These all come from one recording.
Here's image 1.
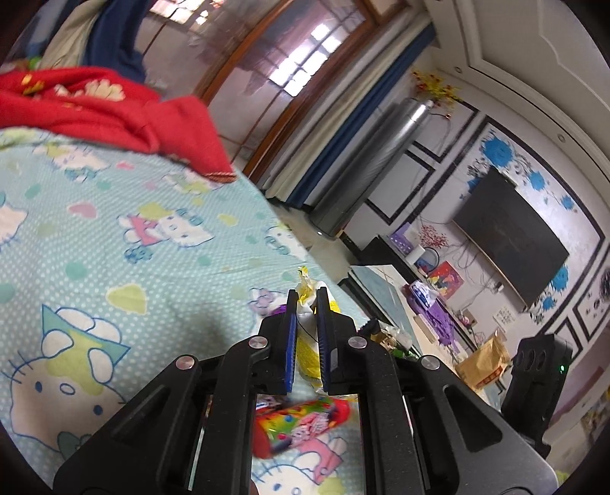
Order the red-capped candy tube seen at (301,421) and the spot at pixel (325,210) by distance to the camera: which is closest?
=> red-capped candy tube seen at (301,421)
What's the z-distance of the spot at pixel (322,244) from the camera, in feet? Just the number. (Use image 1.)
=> 7.6
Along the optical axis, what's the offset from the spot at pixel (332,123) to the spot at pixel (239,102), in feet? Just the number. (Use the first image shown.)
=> -0.9
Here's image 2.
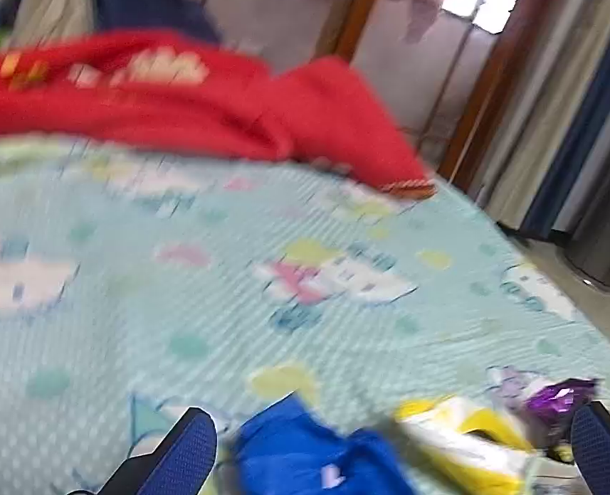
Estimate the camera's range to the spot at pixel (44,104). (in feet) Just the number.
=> 1.1
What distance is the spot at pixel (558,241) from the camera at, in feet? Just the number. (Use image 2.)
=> 7.4
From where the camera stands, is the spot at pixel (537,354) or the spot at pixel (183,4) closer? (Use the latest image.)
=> spot at pixel (537,354)
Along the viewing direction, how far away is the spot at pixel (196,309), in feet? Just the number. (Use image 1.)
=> 0.6
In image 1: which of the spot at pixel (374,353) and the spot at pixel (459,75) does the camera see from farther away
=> spot at pixel (459,75)
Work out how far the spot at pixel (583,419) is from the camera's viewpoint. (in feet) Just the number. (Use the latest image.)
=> 0.3
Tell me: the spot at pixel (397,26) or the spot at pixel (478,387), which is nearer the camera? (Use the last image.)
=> spot at pixel (478,387)
